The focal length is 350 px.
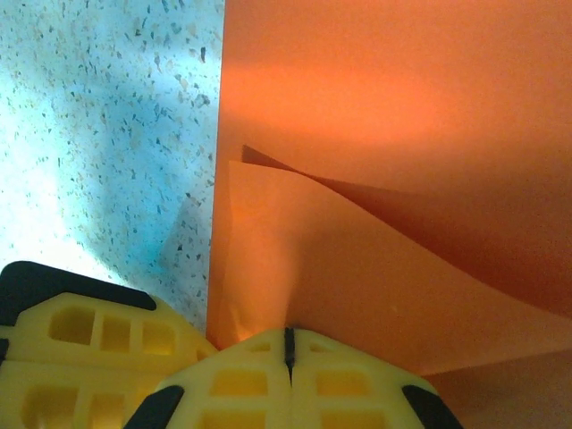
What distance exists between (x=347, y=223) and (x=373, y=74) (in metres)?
0.030

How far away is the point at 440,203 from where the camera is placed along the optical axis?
66mm

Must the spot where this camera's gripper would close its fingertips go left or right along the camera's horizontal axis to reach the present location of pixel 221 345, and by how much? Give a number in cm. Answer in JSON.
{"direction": "left", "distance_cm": 2.3}

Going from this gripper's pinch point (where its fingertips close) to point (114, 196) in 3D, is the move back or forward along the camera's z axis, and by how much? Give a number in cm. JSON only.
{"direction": "forward", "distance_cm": 4.1}

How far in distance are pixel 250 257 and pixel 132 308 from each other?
3.8cm

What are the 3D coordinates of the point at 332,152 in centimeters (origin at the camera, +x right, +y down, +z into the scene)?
(1.0, -1.4, 7.7)

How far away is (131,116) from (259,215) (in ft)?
0.209

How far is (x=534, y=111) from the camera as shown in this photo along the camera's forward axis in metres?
0.055

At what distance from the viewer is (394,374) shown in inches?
2.61

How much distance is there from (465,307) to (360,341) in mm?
25

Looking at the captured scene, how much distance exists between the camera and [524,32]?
5.4 cm

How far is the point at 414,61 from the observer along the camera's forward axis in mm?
64

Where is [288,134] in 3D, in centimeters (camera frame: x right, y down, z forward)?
(0.0, -2.0, 8.3)

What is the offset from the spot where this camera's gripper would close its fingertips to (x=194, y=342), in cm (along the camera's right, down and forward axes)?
(-3.0, 0.3, 1.3)

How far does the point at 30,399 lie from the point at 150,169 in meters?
0.071

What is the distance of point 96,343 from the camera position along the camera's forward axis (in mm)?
87

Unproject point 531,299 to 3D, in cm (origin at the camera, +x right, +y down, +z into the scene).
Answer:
(4.3, 1.4, 6.0)

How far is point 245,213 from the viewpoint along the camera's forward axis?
0.092 metres

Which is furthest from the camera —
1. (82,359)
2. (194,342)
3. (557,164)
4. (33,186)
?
(33,186)

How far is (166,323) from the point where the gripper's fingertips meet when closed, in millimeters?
39

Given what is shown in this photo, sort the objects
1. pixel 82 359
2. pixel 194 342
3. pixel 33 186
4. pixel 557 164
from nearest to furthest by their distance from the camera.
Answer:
pixel 557 164 → pixel 82 359 → pixel 194 342 → pixel 33 186

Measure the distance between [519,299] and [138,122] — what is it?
115mm

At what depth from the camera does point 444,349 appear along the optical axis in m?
0.069

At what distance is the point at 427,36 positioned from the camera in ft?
0.202

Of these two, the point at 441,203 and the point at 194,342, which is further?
the point at 194,342

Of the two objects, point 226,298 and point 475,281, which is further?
point 226,298
